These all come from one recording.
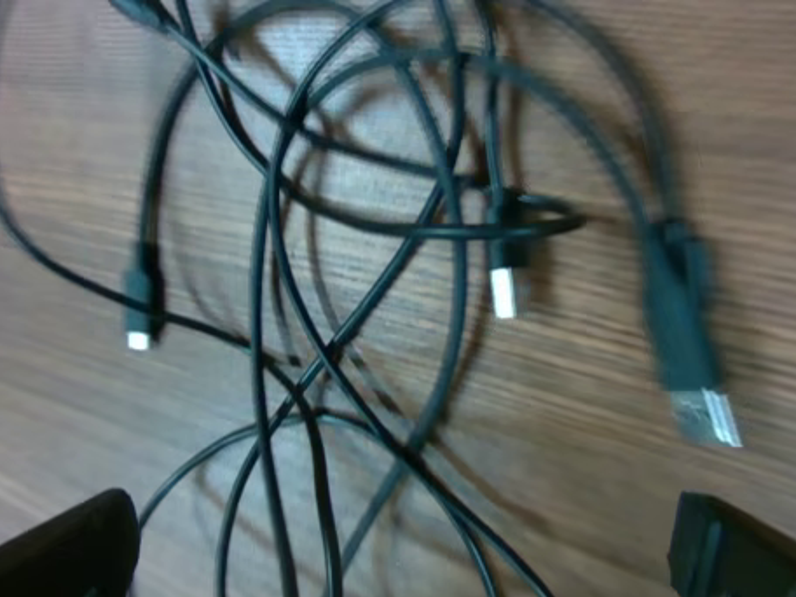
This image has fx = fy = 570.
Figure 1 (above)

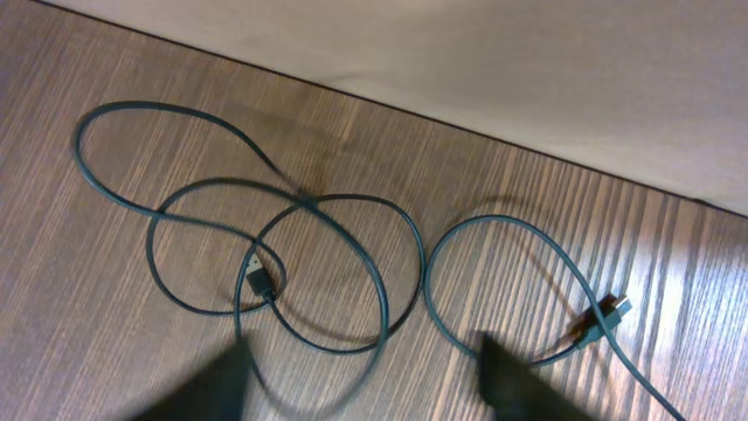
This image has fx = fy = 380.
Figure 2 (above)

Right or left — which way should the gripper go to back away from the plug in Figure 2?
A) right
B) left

A

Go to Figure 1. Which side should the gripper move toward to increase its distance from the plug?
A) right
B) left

B

